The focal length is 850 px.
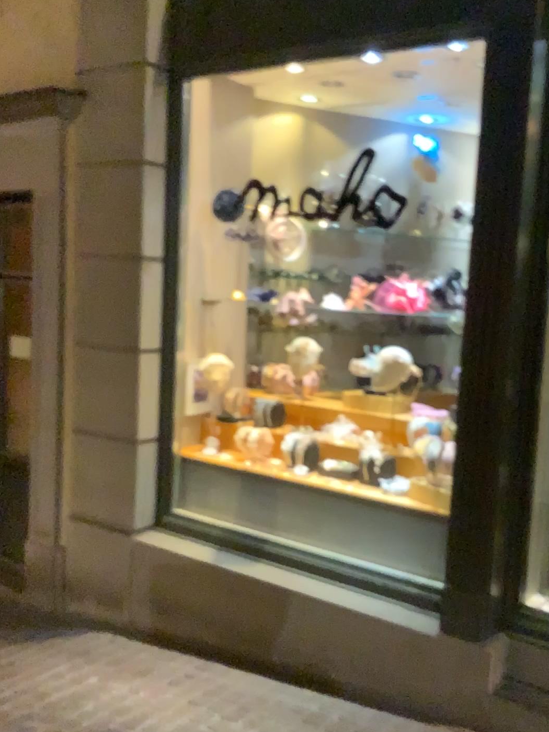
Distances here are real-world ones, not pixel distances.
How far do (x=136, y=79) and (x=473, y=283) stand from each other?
214 cm

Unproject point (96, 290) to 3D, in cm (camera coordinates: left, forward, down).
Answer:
(94, 455, -40)

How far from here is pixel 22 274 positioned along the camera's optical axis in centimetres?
486

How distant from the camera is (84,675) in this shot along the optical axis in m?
3.87

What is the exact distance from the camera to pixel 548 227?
3311 mm

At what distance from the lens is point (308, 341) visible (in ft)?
15.7

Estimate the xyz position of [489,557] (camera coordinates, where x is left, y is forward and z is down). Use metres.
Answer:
(-0.85, 3.32, 0.76)

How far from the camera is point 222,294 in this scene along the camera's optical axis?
15.9 feet

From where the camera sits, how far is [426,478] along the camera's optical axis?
389cm

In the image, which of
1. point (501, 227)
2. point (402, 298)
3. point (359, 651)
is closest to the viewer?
point (501, 227)

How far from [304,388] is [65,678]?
1.92 meters

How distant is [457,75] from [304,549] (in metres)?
2.43

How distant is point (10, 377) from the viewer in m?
4.95

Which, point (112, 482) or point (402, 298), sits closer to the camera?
point (402, 298)

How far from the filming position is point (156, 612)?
438 centimetres

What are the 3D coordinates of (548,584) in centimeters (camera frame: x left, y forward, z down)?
(-119, 362, 95)

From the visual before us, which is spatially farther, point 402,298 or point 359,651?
point 402,298

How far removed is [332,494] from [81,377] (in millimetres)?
1563

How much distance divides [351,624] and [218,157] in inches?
102

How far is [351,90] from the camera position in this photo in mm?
4363

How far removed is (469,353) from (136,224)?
6.39 feet

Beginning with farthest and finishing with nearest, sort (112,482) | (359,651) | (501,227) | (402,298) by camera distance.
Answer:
(112,482) → (402,298) → (359,651) → (501,227)
